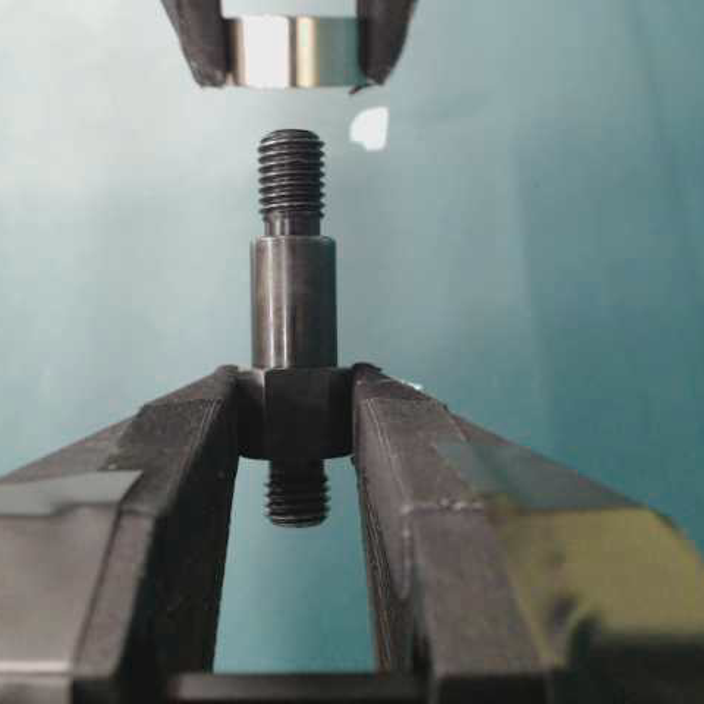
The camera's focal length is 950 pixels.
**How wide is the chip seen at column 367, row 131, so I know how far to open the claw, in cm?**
About 1.2 centimetres

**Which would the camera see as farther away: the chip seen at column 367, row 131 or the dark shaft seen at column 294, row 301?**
The chip

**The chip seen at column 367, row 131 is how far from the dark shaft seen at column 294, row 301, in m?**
About 0.151 metres

